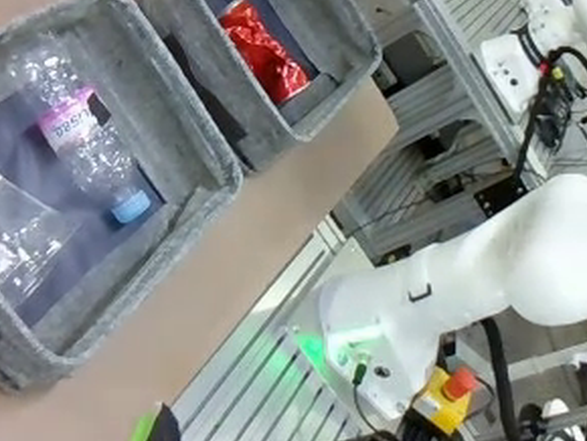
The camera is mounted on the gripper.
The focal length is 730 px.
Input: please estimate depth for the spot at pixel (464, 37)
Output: about 189.7 cm
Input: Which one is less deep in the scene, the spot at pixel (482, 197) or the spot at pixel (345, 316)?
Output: the spot at pixel (345, 316)
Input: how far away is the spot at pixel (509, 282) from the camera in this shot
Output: about 79.5 cm
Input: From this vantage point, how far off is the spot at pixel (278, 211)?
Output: about 79.7 cm
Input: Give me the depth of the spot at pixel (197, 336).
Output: about 64.9 cm
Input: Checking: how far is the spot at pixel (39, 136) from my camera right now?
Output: about 59.0 cm
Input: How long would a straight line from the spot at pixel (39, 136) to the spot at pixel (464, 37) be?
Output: about 152.8 cm
